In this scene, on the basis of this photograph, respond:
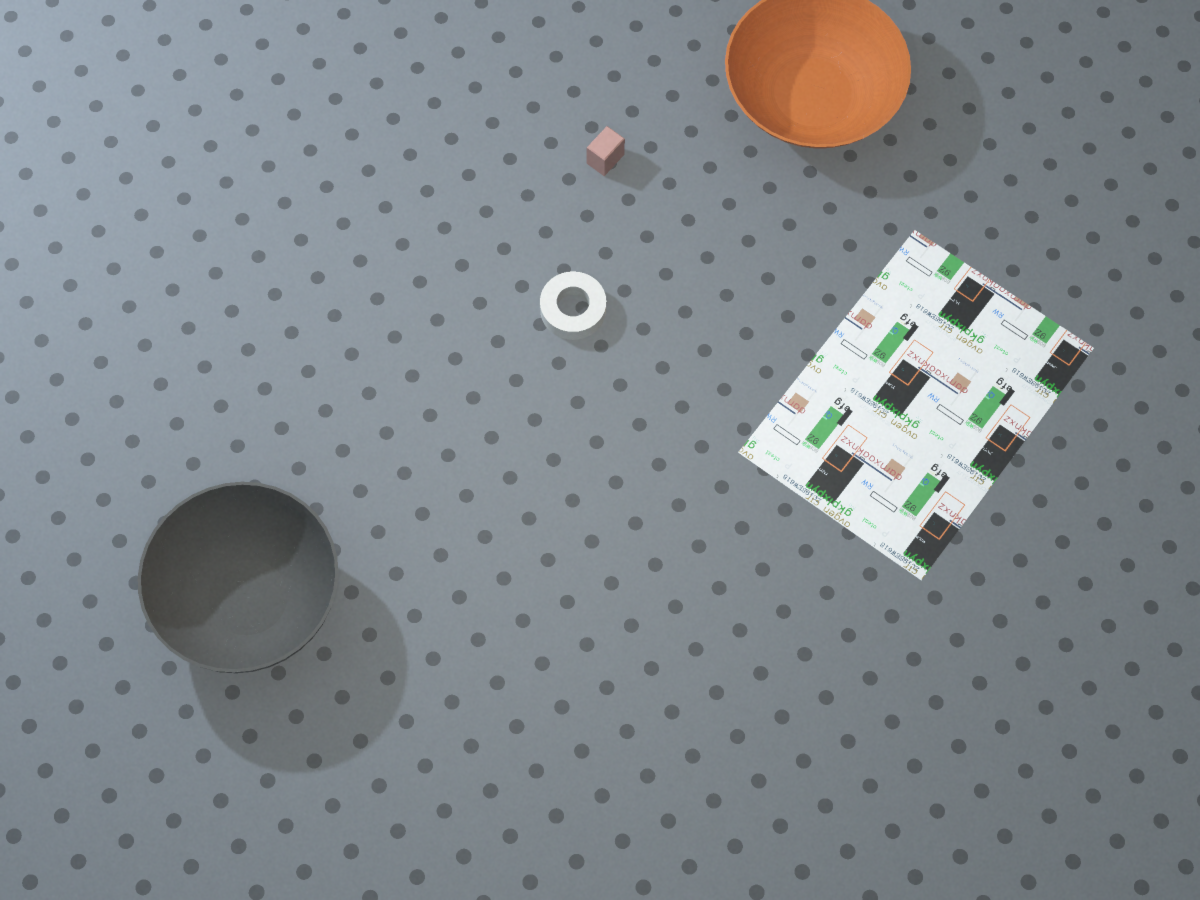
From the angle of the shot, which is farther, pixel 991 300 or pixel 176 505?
pixel 991 300

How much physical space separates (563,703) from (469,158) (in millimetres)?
568

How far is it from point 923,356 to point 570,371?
34.1cm

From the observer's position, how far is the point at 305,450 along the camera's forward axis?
7.006 ft

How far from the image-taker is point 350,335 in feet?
7.15

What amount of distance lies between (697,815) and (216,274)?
70.5 cm

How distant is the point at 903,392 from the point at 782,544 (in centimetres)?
19.6

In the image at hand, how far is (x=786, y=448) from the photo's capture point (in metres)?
2.14

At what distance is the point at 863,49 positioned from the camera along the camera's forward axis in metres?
2.28

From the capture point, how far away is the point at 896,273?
2208 mm

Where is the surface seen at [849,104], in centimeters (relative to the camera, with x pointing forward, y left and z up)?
(227.2, -25.2, 34.8)

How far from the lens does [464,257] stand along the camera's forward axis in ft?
7.25

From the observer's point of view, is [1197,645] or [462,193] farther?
[462,193]

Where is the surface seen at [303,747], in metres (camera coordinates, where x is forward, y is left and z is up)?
(2.031, 0.267, -0.268)

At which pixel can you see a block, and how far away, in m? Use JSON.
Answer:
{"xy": [605, 151], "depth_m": 2.215}

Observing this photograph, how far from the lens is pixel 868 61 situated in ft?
7.47

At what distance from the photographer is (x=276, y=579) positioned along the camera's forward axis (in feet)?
6.84
